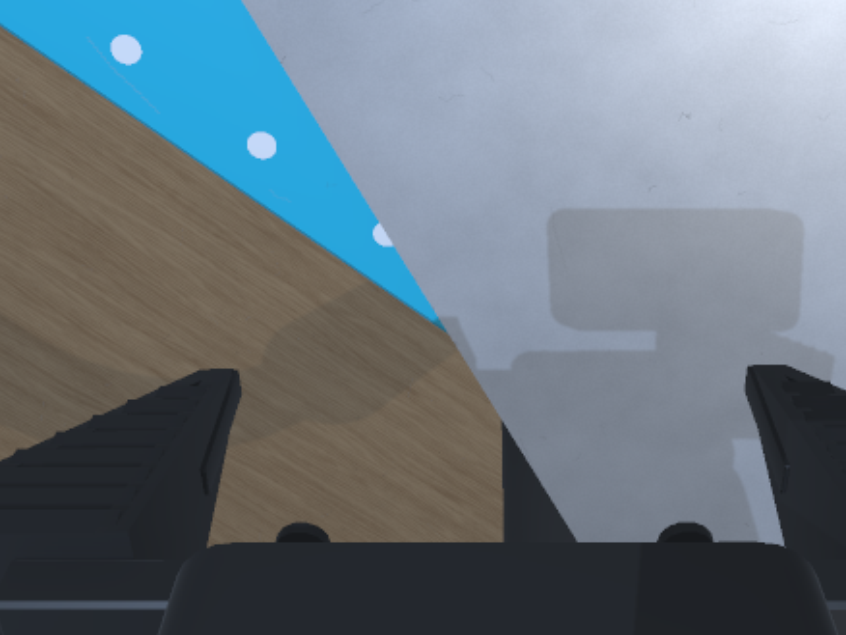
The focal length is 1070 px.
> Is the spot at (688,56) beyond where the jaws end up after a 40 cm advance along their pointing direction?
no
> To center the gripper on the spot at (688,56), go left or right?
right
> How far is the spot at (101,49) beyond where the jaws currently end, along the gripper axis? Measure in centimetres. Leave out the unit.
18.2
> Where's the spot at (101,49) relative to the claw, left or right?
left
